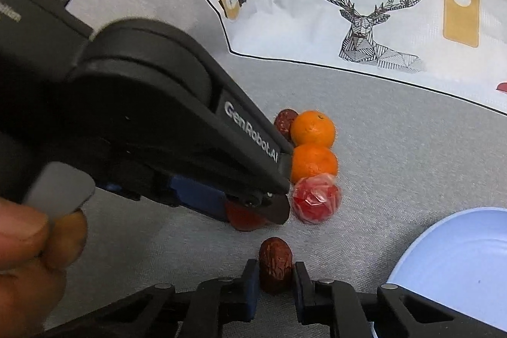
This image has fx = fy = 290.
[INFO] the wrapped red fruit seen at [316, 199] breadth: 32 mm
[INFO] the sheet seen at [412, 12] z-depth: 331 mm
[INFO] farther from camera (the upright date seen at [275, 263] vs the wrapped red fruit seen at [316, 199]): the wrapped red fruit
